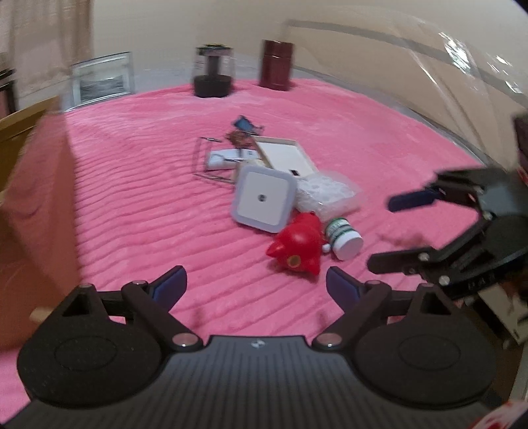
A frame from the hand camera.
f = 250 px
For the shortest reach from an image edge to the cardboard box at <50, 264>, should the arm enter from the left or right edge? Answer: left
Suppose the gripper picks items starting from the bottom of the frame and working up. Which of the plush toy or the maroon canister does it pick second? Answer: the maroon canister
